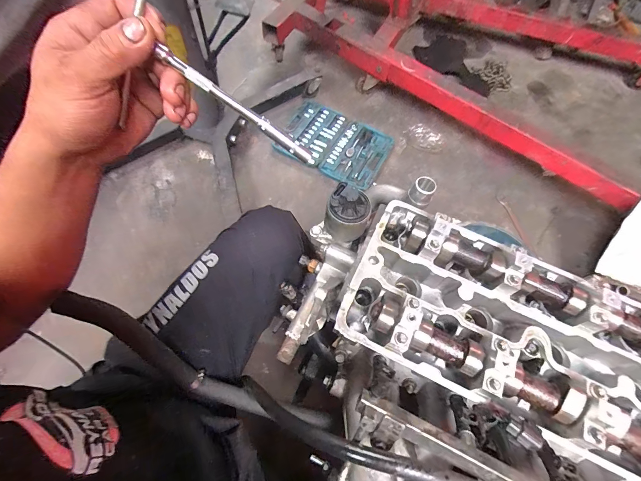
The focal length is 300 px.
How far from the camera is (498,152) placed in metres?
1.22

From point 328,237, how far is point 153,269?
0.68m

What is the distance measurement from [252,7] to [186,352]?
1.27 metres

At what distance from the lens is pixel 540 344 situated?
1.076 ft

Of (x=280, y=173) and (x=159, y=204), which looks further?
(x=280, y=173)

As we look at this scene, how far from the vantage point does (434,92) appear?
1.09 meters

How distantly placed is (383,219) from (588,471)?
0.36 metres

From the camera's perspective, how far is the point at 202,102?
888 millimetres

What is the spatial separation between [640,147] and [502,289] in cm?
155.7

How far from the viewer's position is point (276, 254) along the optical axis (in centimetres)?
42.7

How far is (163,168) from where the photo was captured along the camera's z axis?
99.7 centimetres

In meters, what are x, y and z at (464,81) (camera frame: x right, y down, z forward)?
(0.658, -0.727, 1.375)

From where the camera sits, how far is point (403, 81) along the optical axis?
1160 millimetres

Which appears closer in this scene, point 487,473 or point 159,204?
point 487,473

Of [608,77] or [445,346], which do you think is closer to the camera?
[445,346]

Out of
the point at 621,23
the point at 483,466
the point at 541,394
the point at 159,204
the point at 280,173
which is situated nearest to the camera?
the point at 483,466

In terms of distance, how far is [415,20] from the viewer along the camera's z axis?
1.48 metres

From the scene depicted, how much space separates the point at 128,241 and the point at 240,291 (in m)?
0.71

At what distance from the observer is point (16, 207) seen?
0.25m

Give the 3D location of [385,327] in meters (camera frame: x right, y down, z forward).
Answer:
(0.067, 0.091, 0.314)

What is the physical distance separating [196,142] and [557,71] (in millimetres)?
1708

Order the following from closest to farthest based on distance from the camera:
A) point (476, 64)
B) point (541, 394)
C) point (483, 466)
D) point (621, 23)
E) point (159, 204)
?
point (483, 466), point (541, 394), point (159, 204), point (476, 64), point (621, 23)

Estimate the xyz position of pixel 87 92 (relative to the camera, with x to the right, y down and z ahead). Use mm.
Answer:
(-153, -97, 198)
